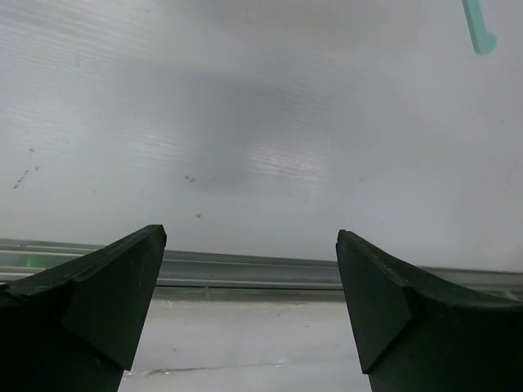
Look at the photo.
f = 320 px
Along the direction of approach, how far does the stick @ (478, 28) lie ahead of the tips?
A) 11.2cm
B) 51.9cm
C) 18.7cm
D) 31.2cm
C
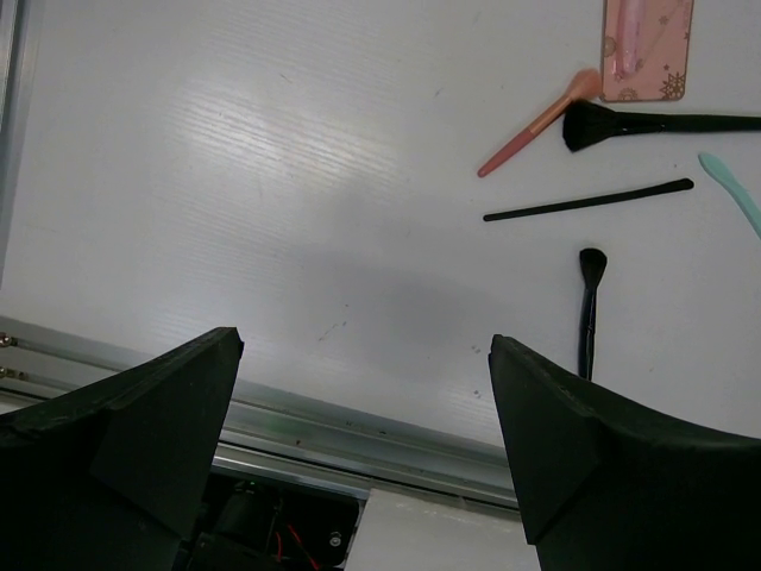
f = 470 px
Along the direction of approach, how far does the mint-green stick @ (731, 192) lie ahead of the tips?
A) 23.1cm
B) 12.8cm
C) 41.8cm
A
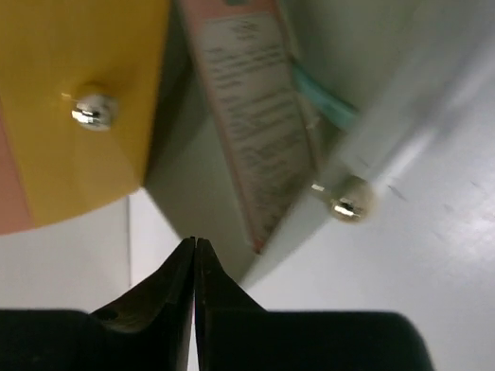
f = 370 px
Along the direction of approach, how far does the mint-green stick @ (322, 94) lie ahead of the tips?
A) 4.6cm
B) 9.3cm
B
